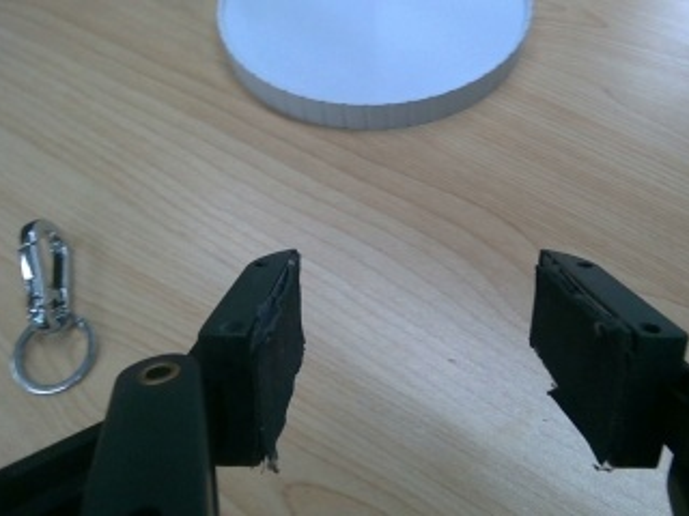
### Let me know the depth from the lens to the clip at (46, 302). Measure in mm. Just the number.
180

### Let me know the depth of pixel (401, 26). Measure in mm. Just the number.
242

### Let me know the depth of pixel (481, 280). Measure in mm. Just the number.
182

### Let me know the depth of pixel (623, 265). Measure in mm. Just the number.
180

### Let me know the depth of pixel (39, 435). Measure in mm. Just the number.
169

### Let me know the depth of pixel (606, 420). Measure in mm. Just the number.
72

